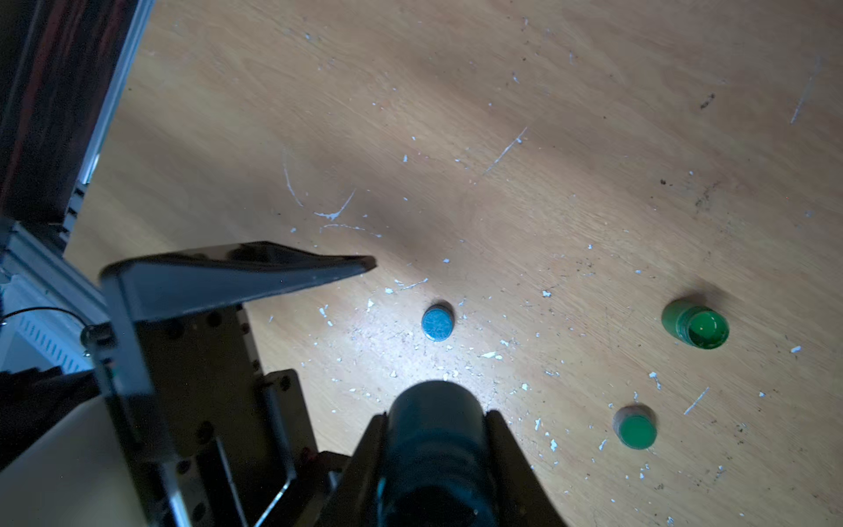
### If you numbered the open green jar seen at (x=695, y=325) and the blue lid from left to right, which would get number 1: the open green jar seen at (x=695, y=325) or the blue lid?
The blue lid

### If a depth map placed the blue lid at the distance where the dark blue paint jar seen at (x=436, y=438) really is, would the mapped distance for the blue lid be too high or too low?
Too low

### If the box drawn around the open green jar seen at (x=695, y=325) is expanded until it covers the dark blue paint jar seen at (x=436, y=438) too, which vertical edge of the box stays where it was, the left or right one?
Right

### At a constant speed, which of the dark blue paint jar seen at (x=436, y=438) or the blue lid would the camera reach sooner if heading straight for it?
The dark blue paint jar

